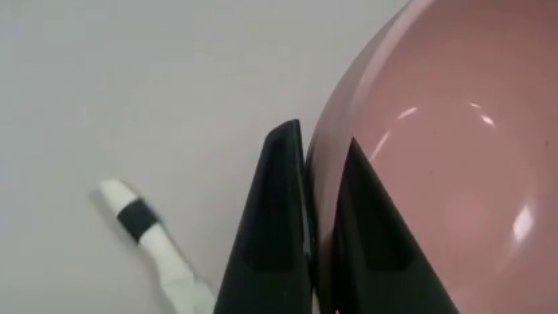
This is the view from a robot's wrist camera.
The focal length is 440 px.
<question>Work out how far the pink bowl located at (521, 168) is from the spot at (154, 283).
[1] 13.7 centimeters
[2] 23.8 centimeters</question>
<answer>2</answer>
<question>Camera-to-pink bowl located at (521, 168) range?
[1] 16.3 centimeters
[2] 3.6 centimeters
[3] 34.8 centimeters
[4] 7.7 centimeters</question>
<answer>1</answer>
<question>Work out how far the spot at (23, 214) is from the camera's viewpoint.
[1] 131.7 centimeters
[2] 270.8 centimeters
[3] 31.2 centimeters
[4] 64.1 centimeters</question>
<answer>3</answer>
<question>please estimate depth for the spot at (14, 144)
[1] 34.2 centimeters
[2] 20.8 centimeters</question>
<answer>1</answer>
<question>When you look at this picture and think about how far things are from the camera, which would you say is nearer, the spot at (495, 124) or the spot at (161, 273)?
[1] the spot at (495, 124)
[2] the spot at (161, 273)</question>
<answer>1</answer>
